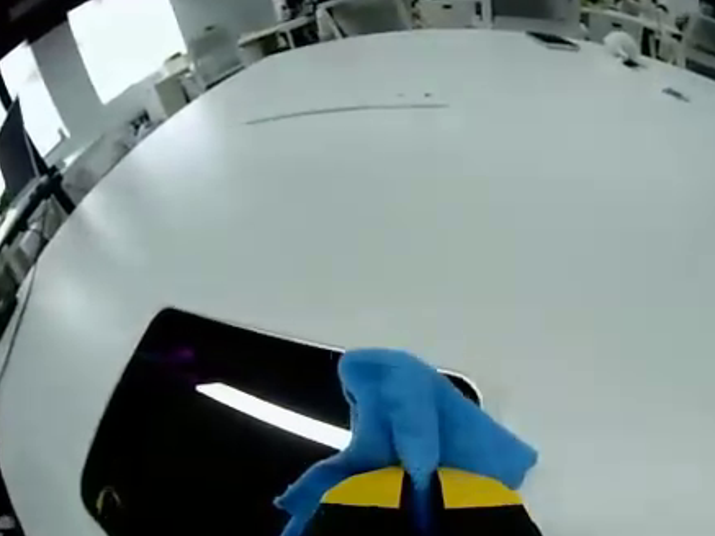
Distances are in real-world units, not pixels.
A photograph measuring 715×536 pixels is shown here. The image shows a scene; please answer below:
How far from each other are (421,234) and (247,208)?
0.160 meters

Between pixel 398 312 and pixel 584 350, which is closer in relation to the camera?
pixel 584 350

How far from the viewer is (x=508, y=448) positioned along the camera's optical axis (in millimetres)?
105

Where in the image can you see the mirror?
[213, 430]

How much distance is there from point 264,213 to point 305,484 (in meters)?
0.214

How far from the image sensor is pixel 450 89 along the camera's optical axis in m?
0.386

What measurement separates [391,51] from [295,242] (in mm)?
572

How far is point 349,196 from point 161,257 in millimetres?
182

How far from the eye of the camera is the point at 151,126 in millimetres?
3940

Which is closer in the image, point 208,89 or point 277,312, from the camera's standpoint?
point 277,312

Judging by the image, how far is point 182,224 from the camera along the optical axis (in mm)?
311

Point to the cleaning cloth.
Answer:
(414, 424)

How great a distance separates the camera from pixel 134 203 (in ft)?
1.347

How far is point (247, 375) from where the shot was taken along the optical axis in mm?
169

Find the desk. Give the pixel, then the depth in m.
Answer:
(598, 244), 0.175 m

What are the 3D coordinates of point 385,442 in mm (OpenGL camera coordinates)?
(8, -60, -108)

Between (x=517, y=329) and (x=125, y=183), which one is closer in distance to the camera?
(x=517, y=329)

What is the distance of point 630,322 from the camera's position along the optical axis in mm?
136

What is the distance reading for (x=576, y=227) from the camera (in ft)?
0.615

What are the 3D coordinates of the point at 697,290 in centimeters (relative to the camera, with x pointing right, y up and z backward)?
(20.3, -0.4, -13.3)
